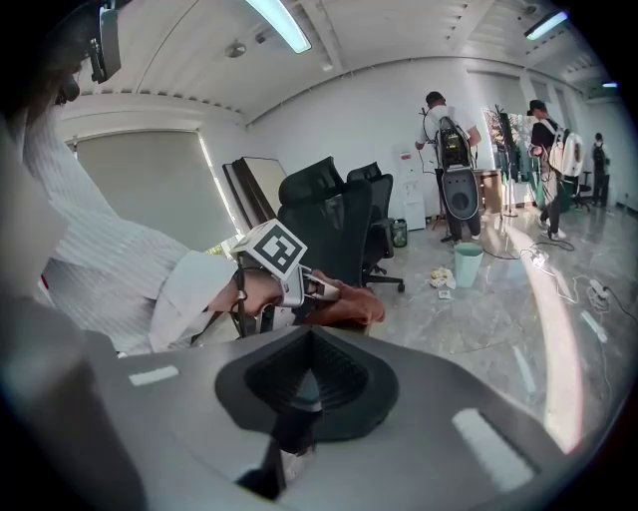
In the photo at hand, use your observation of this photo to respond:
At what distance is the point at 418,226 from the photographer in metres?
2.04

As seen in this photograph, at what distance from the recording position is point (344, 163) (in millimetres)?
2225

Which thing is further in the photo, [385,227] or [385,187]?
[385,187]

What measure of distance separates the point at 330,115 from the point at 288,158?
102.6 cm

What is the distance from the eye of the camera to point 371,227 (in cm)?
87.6

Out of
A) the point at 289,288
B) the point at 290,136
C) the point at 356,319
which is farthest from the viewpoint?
the point at 290,136

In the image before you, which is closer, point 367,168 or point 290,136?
point 367,168

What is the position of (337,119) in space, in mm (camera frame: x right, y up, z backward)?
(326, 2089, -1925)

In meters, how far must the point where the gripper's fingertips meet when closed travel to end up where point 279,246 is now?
0.11

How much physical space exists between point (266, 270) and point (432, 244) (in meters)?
2.02

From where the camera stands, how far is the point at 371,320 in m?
0.25

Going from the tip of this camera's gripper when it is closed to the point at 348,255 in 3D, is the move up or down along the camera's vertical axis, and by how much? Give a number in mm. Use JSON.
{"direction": "up", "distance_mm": 40}

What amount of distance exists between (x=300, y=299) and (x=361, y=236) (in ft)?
1.33

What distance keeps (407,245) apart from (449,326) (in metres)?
1.25

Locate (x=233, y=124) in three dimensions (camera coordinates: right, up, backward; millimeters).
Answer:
(-1527, 2342, -2074)

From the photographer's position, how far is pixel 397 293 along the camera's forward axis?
1144 millimetres

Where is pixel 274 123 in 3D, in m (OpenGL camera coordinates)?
(-0.767, 2.334, -2.207)

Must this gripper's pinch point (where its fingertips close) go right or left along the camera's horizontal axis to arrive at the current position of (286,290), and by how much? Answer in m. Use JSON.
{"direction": "left", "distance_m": 0.033}

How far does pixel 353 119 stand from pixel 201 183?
246.4cm

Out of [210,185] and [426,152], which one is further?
[210,185]

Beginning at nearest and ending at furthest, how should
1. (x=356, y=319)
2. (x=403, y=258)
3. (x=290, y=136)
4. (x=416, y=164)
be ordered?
(x=356, y=319) < (x=403, y=258) < (x=416, y=164) < (x=290, y=136)

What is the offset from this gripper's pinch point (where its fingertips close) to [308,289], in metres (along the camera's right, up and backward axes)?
(-0.006, -0.007, -0.125)

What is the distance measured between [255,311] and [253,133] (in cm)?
343.6

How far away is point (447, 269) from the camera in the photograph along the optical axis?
110.7cm

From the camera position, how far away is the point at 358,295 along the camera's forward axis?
274mm

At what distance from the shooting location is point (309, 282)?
23.3cm

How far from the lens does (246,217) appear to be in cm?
211.7
